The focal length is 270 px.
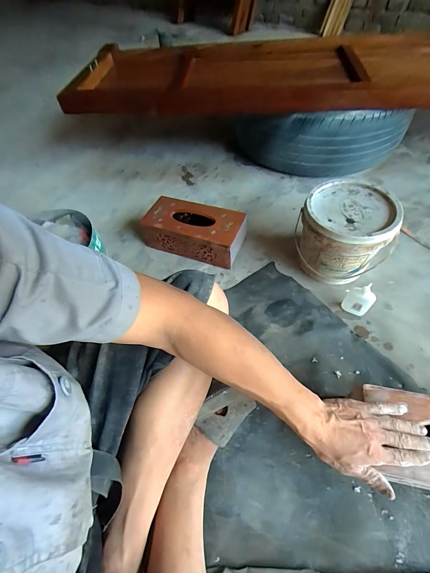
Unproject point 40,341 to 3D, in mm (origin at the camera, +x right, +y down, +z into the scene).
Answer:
(-142, 45, 216)

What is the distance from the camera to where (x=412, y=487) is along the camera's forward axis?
1.397ft

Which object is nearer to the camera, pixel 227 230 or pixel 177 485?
pixel 177 485

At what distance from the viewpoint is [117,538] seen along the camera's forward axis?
0.341 metres

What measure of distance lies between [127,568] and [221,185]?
2.939 ft

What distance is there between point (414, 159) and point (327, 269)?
65.1 centimetres

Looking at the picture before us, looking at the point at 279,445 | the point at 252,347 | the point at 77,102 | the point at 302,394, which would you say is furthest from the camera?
the point at 77,102

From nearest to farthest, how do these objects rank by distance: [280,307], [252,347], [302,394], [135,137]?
[252,347] < [302,394] < [280,307] < [135,137]

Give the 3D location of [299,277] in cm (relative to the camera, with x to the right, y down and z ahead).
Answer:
(21.5, -2.3, 67.4)

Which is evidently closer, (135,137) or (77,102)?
(77,102)

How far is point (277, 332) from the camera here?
22.93 inches

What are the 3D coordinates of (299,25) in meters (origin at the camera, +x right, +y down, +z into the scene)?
(0.585, -1.808, 1.837)

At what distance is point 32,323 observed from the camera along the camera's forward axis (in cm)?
20.3

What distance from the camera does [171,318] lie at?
27.5 cm

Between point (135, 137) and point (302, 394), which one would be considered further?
point (135, 137)

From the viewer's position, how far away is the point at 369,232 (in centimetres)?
52.3

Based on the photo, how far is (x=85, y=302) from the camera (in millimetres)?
216

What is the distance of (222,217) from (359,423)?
51.2 centimetres

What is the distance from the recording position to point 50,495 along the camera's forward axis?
0.685ft

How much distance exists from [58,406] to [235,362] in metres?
0.172

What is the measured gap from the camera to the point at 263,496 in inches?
16.97

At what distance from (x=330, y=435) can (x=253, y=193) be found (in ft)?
2.342

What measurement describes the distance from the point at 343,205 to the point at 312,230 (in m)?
0.094
